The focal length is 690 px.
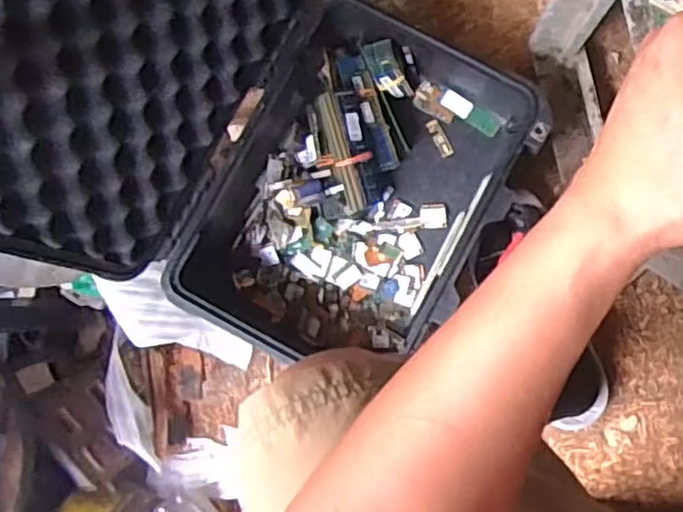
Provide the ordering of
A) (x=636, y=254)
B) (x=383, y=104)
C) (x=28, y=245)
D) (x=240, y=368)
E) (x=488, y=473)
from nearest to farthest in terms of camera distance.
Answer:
(x=636, y=254) < (x=488, y=473) < (x=28, y=245) < (x=383, y=104) < (x=240, y=368)

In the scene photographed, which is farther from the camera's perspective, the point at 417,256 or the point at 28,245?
the point at 417,256

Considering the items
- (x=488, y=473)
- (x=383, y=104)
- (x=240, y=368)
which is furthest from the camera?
(x=240, y=368)

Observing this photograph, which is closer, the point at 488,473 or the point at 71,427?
the point at 488,473

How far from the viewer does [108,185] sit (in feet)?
2.213

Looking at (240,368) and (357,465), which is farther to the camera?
(240,368)

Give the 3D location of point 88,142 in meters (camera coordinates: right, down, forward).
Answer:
(-0.207, -0.097, 0.637)

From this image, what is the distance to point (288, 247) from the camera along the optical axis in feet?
2.631

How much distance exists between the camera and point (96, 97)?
623mm

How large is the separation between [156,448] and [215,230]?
272mm

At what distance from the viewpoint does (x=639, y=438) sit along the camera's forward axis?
2.406 ft

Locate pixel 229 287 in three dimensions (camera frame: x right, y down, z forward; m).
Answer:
(-0.115, 0.034, 0.792)

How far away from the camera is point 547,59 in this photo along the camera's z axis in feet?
2.489

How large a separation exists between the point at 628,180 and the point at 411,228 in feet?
1.829

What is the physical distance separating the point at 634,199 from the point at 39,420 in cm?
73.3

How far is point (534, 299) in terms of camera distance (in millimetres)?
248

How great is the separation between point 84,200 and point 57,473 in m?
0.346

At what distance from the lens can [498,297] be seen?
0.258 meters

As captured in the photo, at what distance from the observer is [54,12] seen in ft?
1.861

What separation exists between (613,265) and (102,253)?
1.826 feet

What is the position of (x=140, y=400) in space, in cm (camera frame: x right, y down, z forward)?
(-22.1, 16.7, 85.6)

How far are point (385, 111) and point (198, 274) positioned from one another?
272 mm

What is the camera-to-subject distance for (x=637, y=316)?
2.435 feet
